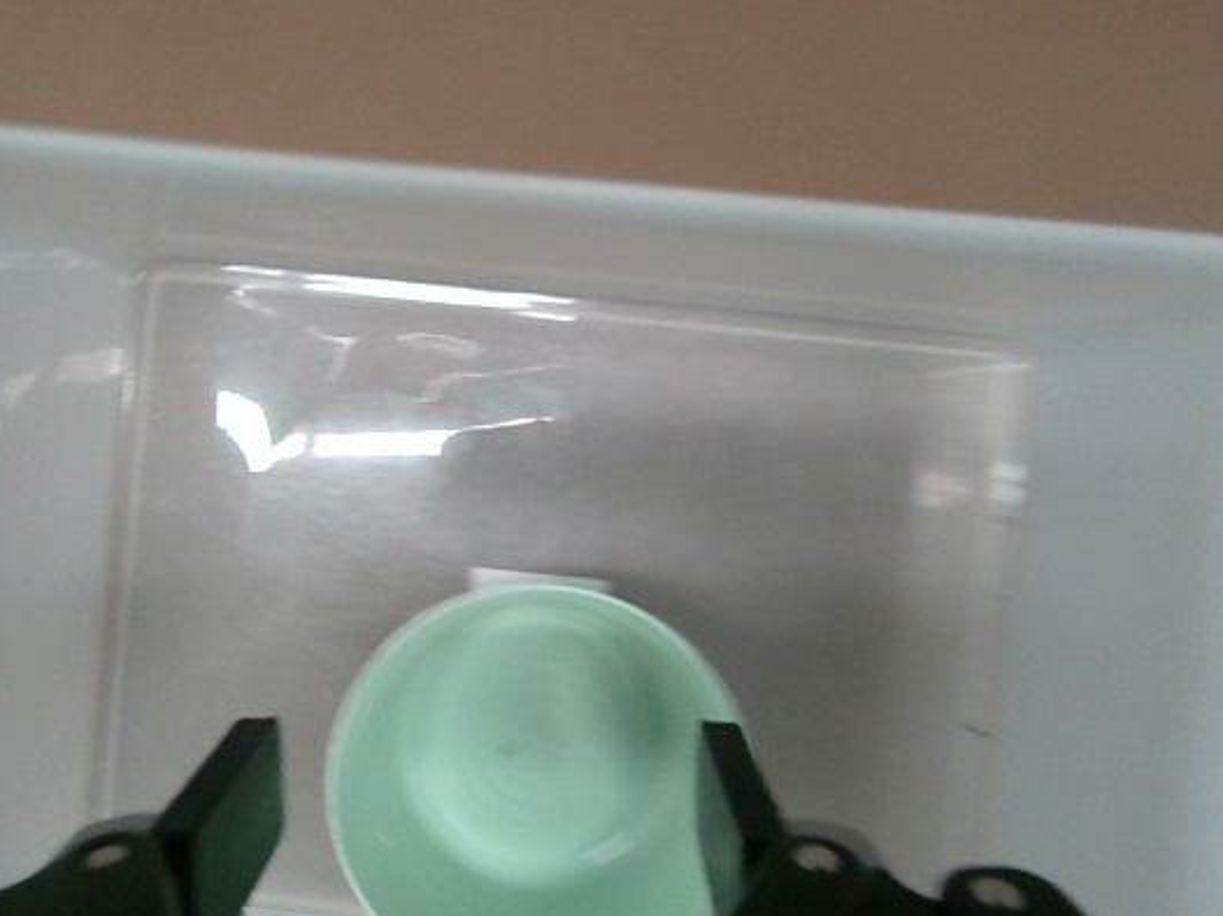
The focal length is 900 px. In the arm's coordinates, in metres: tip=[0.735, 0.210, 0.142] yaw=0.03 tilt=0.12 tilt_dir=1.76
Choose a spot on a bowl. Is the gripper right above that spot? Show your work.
Bowl: pixel (526, 779)
Going straight down, the gripper lands at: (522, 652)
Gap right in the picture: about 0.001 m
Gap up in the picture: about -0.044 m
Picture right, in the arm's axes = (cos(yaw), sin(yaw)) = (cos(0.03), sin(0.03)) = (1.000, 0.030)
Picture up, in the arm's axes = (-sin(yaw), cos(yaw)) = (-0.030, 1.000)
Move = gap right * picture right + gap up * picture up = 0.001 * (1.000, 0.030) + (-0.044) * (-0.030, 1.000) = (0.002, -0.044) m
Target = tip + move = (0.735, 0.210) + (0.002, -0.044) = (0.737, 0.166) m
Length of the move = sqrt(0.002^2 + (-0.044)^2) = 0.044 m
Lined up (within 0.02 m)? 0.044 >= 0.02, so no
